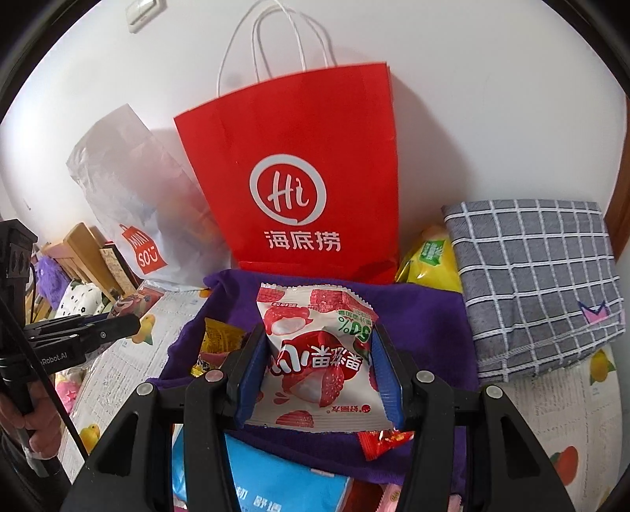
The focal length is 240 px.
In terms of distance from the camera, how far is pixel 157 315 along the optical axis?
35.7 cm

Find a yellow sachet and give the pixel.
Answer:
(218,340)

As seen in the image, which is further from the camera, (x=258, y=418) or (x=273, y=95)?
(x=273, y=95)

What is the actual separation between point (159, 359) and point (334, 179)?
0.346 meters

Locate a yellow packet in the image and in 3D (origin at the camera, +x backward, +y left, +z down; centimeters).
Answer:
(428, 256), at (-28.2, -13.6, -1.4)

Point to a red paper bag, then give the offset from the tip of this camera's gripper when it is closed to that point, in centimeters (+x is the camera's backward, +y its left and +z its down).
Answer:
(298, 188), offset (-10.5, 2.3, -11.6)

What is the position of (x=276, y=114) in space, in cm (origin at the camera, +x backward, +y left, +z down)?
(-18.4, 3.9, -13.7)

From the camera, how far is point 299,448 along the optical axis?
7.40 inches

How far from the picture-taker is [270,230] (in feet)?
0.942

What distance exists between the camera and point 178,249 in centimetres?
31.1

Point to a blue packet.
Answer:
(275, 480)

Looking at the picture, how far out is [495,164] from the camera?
249 mm

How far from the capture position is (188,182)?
30.6 centimetres

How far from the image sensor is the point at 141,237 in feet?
0.985

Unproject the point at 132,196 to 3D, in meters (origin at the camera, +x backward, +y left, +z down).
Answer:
(-0.238, 0.248, -0.094)

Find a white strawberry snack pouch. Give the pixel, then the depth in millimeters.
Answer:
(315, 354), 97 millimeters

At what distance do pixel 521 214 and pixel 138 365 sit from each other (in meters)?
0.613

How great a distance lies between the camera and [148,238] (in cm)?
29.7

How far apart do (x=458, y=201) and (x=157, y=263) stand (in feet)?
1.552

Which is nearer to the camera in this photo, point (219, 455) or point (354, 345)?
point (219, 455)

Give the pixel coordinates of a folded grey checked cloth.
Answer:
(539,282)

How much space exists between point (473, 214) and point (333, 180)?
19.6 cm

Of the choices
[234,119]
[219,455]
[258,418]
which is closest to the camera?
[219,455]
